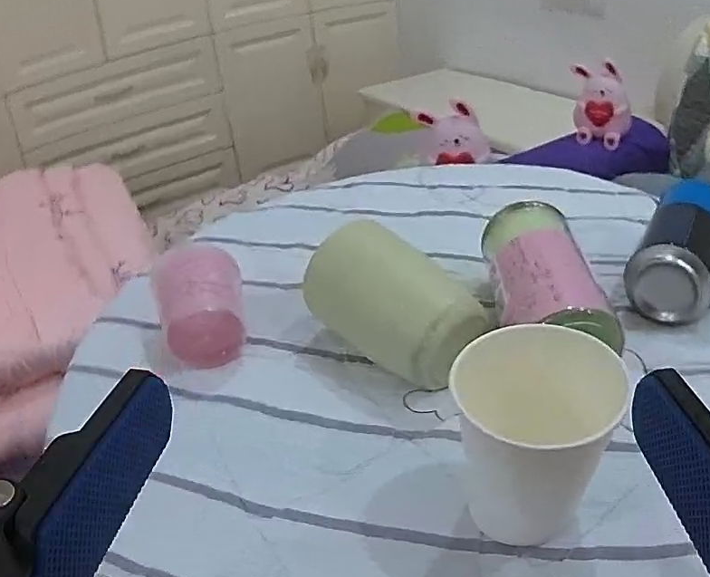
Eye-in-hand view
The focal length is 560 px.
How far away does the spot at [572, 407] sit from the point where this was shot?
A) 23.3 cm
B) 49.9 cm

A

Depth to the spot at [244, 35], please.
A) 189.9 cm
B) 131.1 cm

A

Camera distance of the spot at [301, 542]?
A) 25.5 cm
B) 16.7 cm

A

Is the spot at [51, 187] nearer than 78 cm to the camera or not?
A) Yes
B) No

B

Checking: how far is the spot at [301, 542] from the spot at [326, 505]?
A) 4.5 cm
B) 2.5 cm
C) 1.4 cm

B

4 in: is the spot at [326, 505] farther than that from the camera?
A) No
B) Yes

B

